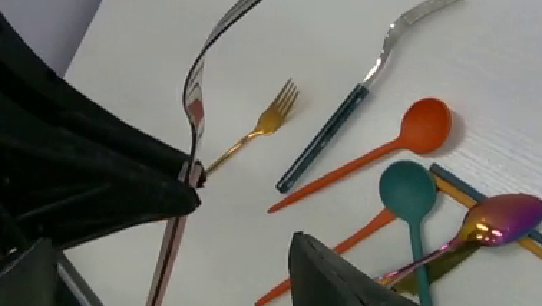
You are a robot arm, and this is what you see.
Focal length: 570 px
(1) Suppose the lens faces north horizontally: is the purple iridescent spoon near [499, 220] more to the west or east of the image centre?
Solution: East.
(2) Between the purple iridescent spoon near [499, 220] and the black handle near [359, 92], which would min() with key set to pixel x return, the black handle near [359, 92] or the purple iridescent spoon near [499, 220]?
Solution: The black handle.
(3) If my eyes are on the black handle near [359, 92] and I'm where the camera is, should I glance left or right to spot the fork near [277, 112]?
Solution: Left.
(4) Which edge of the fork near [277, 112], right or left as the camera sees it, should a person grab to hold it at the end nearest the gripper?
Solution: Left.
